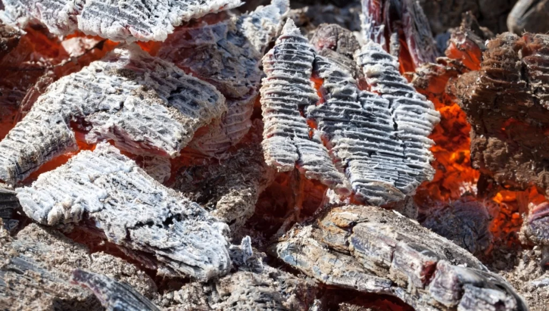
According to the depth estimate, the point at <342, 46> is 455 millimeters from the camera.
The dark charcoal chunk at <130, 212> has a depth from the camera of 345 millimeters.
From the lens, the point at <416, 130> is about 398 millimeters away.
